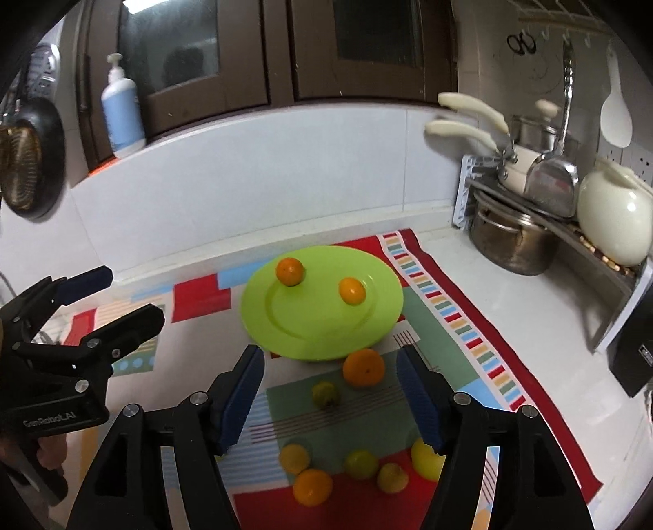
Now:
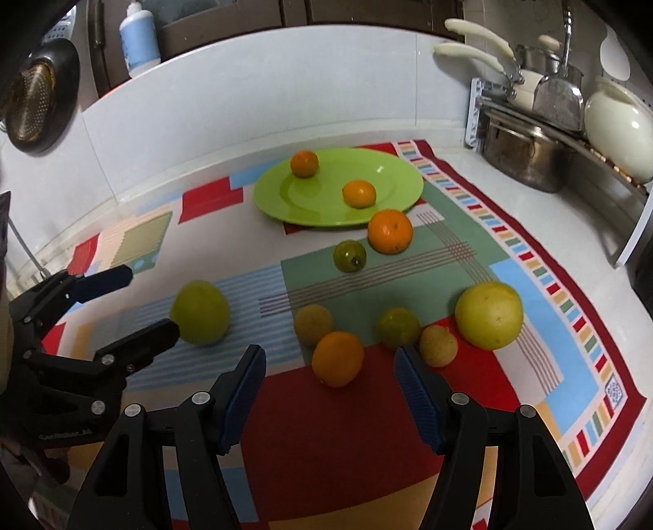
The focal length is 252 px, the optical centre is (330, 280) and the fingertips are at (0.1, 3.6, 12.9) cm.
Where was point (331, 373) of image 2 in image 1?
[308, 498]
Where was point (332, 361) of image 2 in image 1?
[309, 490]
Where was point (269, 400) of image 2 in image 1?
[261, 508]
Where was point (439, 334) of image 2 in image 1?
[393, 472]
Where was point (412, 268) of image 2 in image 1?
[382, 401]
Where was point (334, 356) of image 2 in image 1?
[310, 486]
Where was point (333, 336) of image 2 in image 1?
[308, 472]
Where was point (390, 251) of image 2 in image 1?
[362, 388]
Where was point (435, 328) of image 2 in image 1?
[391, 466]
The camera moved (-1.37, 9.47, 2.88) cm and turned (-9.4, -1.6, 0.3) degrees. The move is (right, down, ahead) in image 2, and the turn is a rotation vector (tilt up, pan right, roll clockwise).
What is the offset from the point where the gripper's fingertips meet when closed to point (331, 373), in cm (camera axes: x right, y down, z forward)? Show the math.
Match in image 1: (308, 498)
Lens distortion: too large to triangulate
Depth by eye ≈ 13.9 cm
Right of the camera ≈ 0.1 cm
Down from the camera ≈ 5.4 cm
From the fingertips = (right, down, depth) - fingertips = (0.1, 5.4, 13.9) - (0.1, 3.6, 12.9) = (0.0, 1.8, 1.0) cm
Between the fingers? no
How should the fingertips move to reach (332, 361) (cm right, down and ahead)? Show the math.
Match in image 1: (309, 490)
Lens distortion: too large to triangulate
Depth by eye ≈ 14.0 cm
Right of the camera ≈ 0.1 cm
Down from the camera ≈ 4.7 cm
From the fingertips = (right, down, depth) - fingertips = (0.1, 4.7, 14.0) - (0.1, 3.6, 12.9) = (0.0, 1.1, 1.1) cm
Between the fingers? maybe
